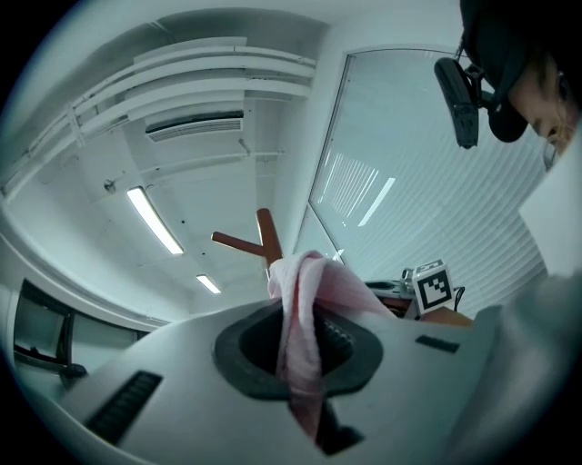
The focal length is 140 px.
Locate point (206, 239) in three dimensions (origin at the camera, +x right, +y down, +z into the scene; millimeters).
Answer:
(-1628, 154, 2398)

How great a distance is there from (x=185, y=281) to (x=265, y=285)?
2.281 meters

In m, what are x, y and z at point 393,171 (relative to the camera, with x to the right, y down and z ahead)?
(0.403, -0.239, 0.442)

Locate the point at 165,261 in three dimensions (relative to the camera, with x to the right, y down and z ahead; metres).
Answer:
(-2.581, 0.615, 2.209)

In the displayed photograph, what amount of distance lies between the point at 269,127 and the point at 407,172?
1.624m

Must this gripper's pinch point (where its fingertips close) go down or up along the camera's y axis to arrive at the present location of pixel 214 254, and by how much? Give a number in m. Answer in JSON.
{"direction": "down", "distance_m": 0.465}

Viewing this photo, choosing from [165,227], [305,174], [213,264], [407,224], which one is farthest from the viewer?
[213,264]

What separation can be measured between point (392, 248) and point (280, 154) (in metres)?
1.631

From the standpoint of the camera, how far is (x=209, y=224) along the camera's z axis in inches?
85.84

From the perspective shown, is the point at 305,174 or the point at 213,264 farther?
the point at 213,264

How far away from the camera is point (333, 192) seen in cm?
83.1

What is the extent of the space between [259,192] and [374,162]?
1816 mm

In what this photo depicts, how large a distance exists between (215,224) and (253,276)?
237.7 centimetres

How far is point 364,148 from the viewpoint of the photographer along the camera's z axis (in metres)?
0.547

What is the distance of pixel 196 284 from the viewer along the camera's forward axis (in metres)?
3.203

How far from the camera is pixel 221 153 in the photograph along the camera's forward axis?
1.435m

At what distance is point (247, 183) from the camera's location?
1875mm

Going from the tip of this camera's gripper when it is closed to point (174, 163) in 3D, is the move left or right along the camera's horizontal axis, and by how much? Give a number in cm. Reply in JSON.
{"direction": "left", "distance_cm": 138.7}

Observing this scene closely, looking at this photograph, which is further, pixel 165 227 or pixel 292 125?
pixel 165 227

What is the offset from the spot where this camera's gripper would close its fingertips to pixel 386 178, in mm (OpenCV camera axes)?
(386, -272, 366)

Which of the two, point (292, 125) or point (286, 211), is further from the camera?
point (286, 211)

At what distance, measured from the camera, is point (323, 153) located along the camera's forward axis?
83.2cm

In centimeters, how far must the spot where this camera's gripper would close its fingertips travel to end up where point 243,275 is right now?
417.0

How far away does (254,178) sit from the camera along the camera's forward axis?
1.840 metres

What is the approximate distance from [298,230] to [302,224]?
100 millimetres

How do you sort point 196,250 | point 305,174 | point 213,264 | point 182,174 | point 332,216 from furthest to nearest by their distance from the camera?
point 213,264 > point 196,250 > point 182,174 > point 305,174 > point 332,216

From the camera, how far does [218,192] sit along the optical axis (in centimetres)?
182.7
